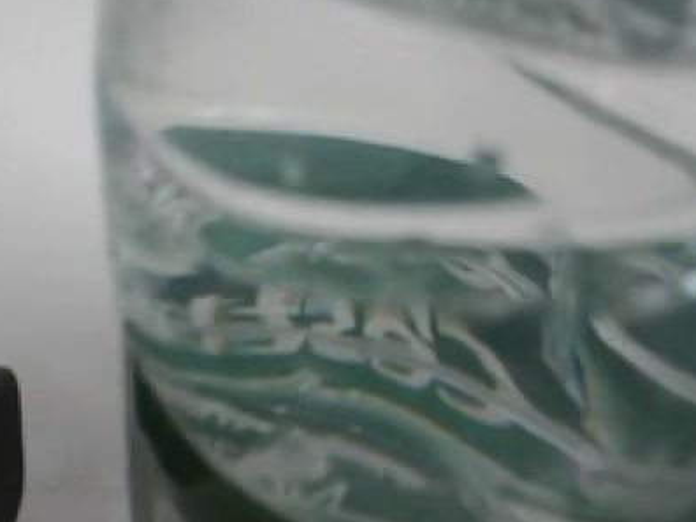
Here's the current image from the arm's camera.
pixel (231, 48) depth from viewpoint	10 in
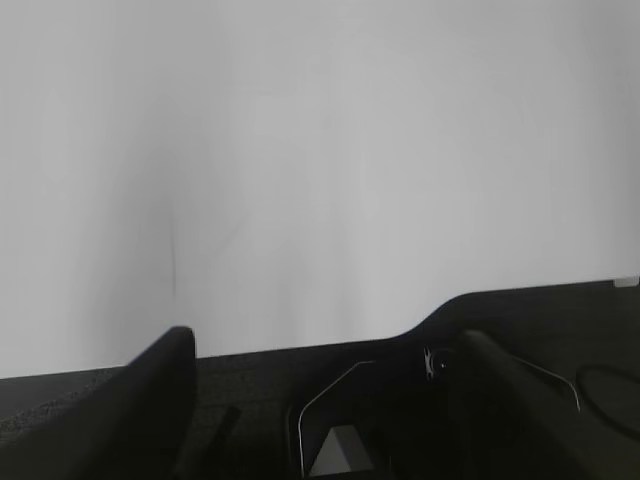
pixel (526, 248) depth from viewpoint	13 in
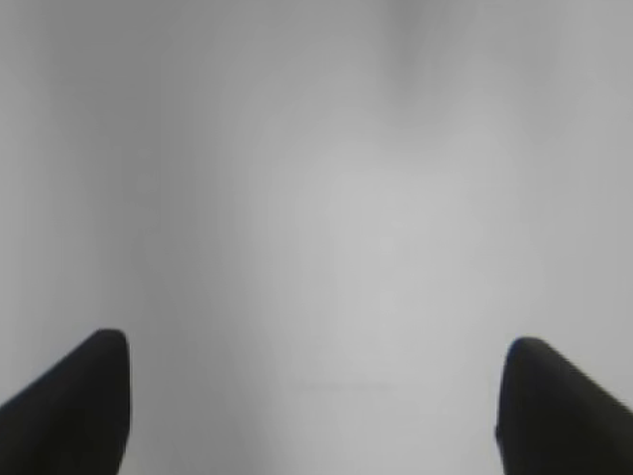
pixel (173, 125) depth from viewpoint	8 in
